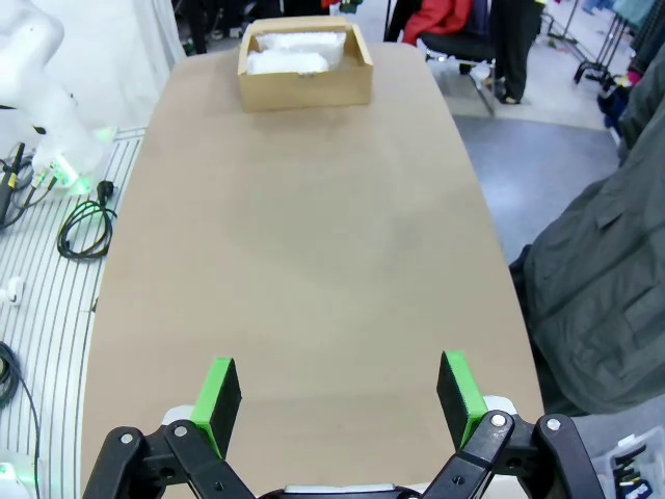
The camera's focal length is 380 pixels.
How far away from the viewer does point (x=34, y=101) sit?
[A] 102.0 centimeters [B] 30.4 centimeters [C] 55.7 centimeters
[C]
How far away from the viewer does point (x=158, y=270) sit?
[A] 35.6 centimeters [B] 25.2 centimeters [C] 50.3 centimeters
[C]
How far away from the viewer does point (x=613, y=216) sit?
[A] 28.2 centimeters [B] 42.6 centimeters
[B]
How far away from the viewer does point (x=45, y=185) sit?
[A] 70.4 centimeters [B] 35.3 centimeters [C] 49.8 centimeters
[A]
How far away from the viewer does point (x=404, y=50) sit?
[A] 38.6 centimeters [B] 81.4 centimeters
[B]
